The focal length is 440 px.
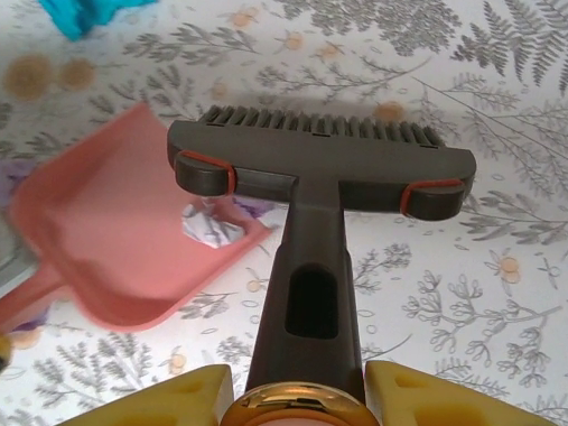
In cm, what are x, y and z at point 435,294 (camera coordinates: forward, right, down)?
(29.3, 10.2, 5.5)

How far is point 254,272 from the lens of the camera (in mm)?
308

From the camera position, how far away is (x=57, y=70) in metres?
0.35

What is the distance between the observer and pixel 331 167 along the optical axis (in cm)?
18.4

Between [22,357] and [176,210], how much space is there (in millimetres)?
154

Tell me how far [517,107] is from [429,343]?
0.587 feet

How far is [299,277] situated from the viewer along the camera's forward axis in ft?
0.38

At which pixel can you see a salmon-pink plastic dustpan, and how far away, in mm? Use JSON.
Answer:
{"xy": [118, 240], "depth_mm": 314}

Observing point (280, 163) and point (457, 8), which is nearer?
point (280, 163)

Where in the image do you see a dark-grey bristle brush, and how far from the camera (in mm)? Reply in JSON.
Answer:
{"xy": [319, 156], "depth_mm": 192}

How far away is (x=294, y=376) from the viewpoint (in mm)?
83

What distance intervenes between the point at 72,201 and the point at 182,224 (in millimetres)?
84

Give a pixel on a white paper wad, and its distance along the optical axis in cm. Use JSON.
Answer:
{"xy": [213, 227], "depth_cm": 30.6}

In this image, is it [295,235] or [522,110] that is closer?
[295,235]

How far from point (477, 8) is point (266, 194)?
0.847 feet

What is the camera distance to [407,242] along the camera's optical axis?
0.30 m

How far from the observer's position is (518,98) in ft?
1.02

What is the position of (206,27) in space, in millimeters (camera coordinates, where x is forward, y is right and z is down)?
(349, -62, -147)

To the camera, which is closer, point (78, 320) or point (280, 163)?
point (280, 163)

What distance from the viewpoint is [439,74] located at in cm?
32.2
